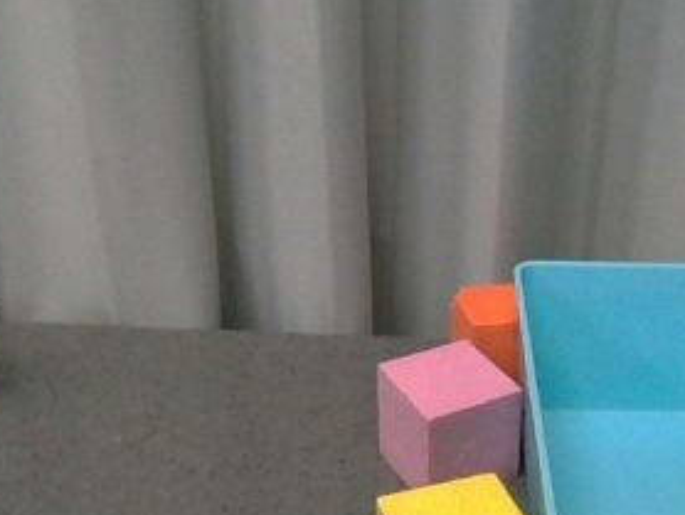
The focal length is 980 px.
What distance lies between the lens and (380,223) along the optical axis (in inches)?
28.22

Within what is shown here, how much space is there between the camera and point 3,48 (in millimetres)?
671

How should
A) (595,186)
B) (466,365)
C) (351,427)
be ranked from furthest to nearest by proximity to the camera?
(595,186), (351,427), (466,365)

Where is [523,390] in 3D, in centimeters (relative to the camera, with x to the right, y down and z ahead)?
(9.9, 7.3, 52.5)

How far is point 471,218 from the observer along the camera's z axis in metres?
0.697

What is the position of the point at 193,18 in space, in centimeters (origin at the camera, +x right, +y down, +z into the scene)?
(-9.4, -15.1, 64.7)

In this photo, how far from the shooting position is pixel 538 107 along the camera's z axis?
0.664 m

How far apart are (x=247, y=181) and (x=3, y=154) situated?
6.77 inches

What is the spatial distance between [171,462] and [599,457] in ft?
0.830

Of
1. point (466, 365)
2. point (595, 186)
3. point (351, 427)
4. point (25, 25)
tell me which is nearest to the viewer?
point (466, 365)

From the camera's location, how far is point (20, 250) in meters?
0.737

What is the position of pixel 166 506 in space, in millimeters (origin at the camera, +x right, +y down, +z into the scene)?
(-97, 139, 541)

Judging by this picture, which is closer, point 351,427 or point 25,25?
point 351,427

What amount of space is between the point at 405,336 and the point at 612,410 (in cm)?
19.6

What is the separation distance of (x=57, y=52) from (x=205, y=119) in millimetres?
101

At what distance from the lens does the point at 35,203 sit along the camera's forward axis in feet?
2.348

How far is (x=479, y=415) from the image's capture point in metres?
0.516

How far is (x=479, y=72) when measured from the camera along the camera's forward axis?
2.136 ft

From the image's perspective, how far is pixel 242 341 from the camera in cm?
70.6

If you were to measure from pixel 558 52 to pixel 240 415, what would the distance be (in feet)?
1.041

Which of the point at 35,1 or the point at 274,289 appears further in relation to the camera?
the point at 274,289

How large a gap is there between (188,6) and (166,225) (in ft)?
0.484

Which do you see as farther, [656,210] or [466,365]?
[656,210]
